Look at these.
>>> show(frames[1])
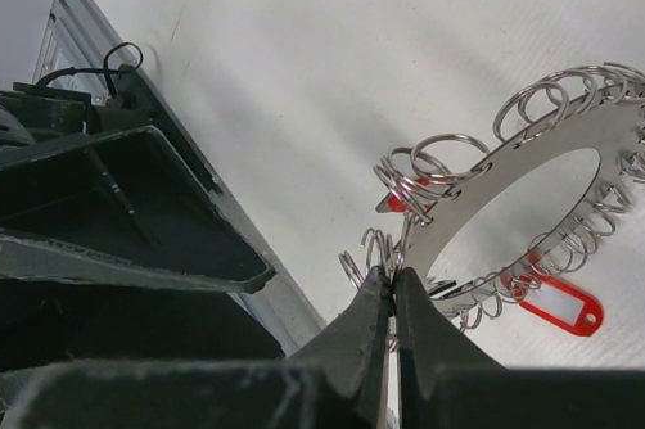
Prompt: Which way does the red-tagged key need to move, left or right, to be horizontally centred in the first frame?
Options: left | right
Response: left

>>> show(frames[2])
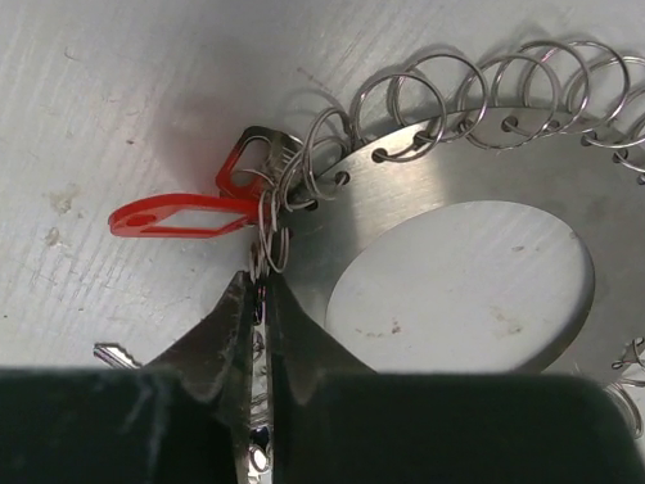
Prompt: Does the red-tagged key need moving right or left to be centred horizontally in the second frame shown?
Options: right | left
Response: right

